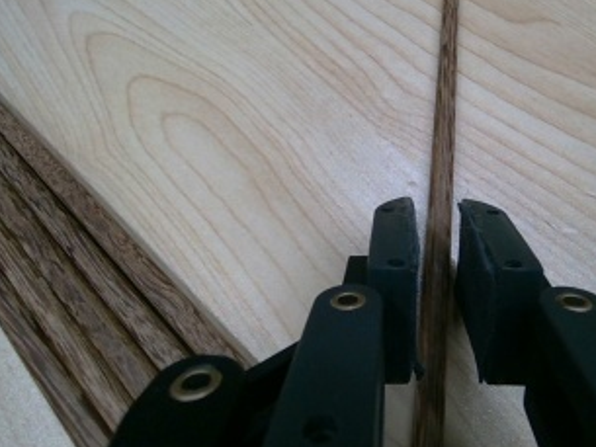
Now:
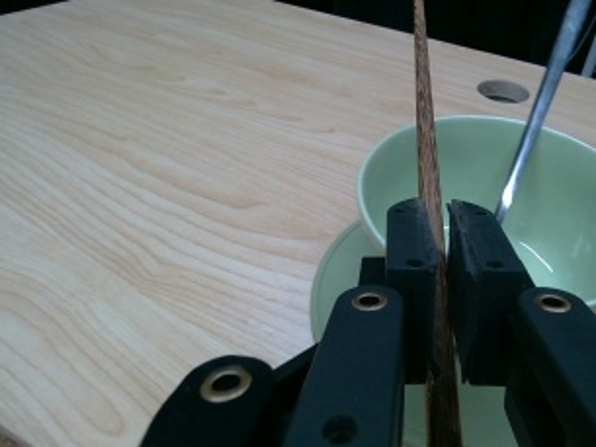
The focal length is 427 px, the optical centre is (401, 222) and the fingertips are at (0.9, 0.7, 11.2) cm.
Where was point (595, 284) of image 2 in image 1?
out of view
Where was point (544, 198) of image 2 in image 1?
out of view
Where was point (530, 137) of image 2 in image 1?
out of view
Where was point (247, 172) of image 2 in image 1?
out of view
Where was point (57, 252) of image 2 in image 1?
[254, 44]
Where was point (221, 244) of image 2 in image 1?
[496, 80]
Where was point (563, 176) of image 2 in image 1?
out of view
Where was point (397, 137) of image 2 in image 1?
out of view
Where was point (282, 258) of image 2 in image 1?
out of view
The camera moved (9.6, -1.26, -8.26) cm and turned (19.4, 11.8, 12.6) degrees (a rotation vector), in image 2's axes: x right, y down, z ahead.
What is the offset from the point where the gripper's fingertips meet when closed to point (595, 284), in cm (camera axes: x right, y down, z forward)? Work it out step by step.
Same point in image 1: out of view, so can't triangulate
Depth by eye ≈ 18.8 cm
Right of the camera = (x - centre x) * depth / focal length = (595 - 401) * 18.8 / 427 = 8.5 cm
Down from the camera = (y - centre y) * depth / focal length = (284 - 222) * 18.8 / 427 = 2.7 cm
From the fingertips = (right, down, depth) - fingertips = (8.5, 2.7, 18.8) - (0.9, 0.7, 11.2) = (7.6, 2.0, 7.6) cm
Between the fingers? no
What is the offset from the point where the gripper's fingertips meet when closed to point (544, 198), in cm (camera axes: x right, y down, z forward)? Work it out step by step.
Same point in image 1: out of view, so can't triangulate
Depth by eye ≈ 22.3 cm
Right of the camera = (x - centre x) * depth / focal length = (544 - 401) * 22.3 / 427 = 7.5 cm
Down from the camera = (y - centre y) * depth / focal length = (198 - 222) * 22.3 / 427 = -1.3 cm
From the fingertips = (right, down, depth) - fingertips = (7.5, -1.3, 22.3) - (0.9, 0.7, 11.2) = (6.6, -2.0, 11.1) cm
Between the fingers? no
